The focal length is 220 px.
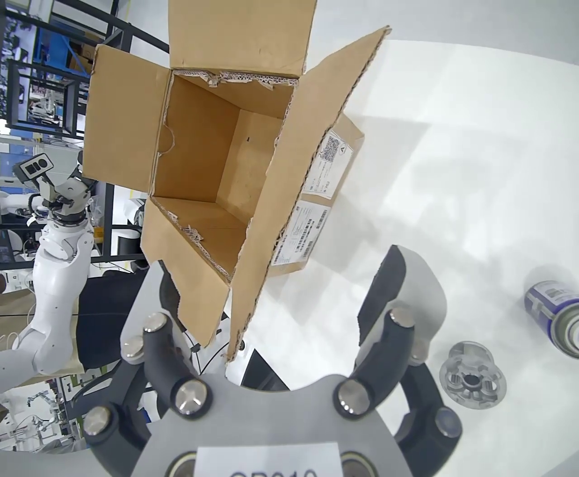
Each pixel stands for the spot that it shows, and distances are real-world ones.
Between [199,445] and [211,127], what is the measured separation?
509mm

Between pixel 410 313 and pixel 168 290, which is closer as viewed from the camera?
pixel 410 313

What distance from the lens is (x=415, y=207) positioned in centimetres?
27.5

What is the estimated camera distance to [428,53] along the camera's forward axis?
0.838ft

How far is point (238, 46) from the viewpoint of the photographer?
232mm

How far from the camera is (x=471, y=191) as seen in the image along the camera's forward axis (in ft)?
0.779

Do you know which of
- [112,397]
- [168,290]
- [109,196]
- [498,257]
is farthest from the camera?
[109,196]

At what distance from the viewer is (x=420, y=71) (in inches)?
10.34

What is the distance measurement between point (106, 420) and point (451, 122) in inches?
14.45

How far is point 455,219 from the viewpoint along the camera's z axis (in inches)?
9.79

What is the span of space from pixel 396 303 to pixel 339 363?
336 mm

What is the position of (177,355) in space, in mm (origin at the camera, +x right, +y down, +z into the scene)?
(-35, 39, 70)

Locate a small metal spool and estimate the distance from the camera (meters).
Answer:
(472, 381), 0.204 meters

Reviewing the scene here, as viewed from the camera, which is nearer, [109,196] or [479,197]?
[479,197]

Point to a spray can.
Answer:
(554,314)

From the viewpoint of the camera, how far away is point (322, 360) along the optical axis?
0.371m

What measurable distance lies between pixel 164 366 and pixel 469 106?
0.358 meters

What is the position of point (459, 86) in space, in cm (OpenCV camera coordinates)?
(21.0, -17.9, 23.7)

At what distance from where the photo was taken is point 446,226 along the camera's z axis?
0.254m
